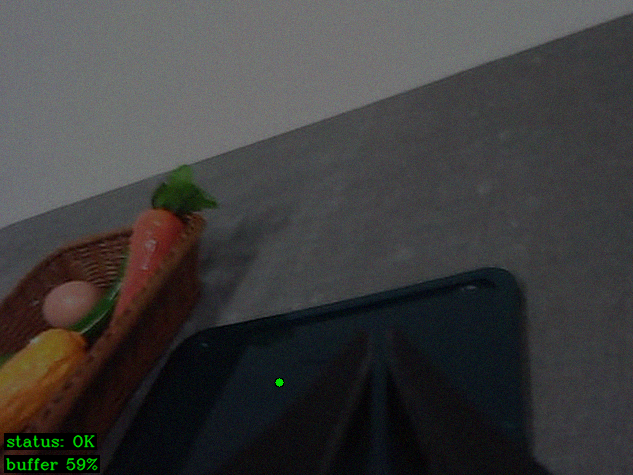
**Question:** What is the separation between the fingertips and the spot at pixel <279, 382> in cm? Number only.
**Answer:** 30.4

